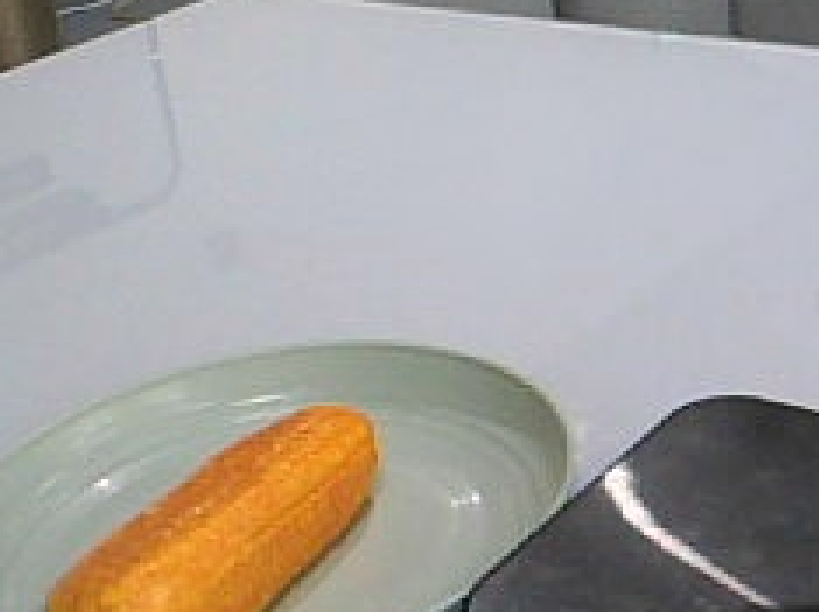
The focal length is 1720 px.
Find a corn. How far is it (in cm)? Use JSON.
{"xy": [169, 592], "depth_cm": 47.6}
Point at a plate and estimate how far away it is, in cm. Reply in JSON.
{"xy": [474, 438], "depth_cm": 59.5}
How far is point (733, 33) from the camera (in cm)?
130.0
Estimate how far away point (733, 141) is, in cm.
87.9
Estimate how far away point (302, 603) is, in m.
0.521
